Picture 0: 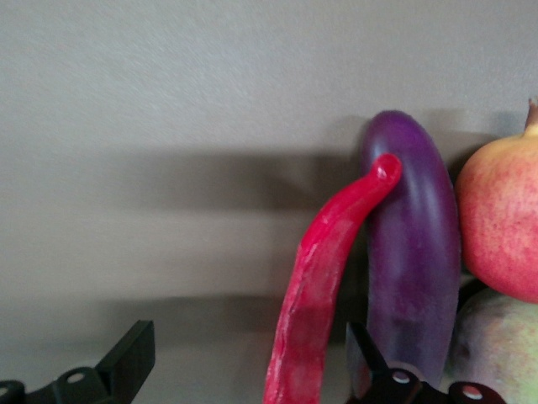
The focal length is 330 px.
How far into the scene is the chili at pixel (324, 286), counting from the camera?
15.4 cm
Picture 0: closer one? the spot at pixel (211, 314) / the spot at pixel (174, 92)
the spot at pixel (174, 92)
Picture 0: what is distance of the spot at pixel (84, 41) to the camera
14.2 cm
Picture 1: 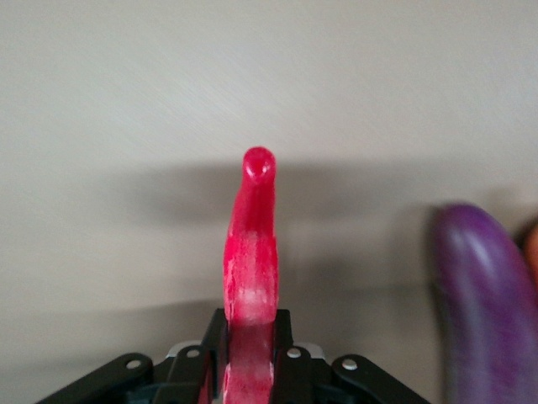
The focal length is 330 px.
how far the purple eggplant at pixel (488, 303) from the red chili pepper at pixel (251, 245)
11.0 cm
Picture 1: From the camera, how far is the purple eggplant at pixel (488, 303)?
14.5 cm
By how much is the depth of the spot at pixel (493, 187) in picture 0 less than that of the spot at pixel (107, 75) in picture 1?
2.0 cm
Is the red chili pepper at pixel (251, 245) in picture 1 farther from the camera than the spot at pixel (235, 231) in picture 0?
no
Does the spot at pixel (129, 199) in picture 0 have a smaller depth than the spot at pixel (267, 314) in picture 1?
no
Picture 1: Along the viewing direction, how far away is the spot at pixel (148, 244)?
16.6 cm
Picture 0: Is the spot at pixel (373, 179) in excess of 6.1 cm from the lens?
yes
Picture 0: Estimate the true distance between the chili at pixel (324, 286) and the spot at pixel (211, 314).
6.7 cm
